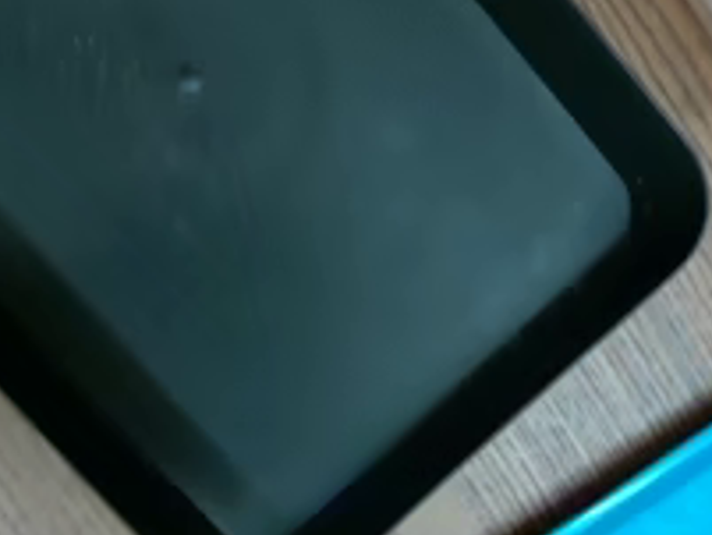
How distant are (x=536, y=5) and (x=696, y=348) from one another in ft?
0.396

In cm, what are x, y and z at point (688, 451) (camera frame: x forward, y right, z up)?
(35.3, 10.5, -5.8)

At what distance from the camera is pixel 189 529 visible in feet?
1.153

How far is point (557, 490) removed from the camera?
0.361 m

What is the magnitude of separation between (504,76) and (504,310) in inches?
2.87

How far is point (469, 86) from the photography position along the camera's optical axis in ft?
1.175

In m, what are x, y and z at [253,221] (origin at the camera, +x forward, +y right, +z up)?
(0.354, -0.030, 0.014)

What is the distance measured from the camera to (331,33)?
0.356 meters

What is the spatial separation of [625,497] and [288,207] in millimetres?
138

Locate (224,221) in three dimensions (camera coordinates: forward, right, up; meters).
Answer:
(0.353, -0.038, 0.014)

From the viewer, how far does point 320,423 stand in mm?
355

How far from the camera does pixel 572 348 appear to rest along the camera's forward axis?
0.356 metres

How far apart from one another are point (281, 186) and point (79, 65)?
6.8 centimetres

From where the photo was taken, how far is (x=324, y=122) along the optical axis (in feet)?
1.165

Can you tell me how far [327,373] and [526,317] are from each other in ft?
0.211

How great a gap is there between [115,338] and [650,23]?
0.634 ft

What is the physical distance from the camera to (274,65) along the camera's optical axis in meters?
0.354

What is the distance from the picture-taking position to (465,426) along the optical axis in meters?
0.354
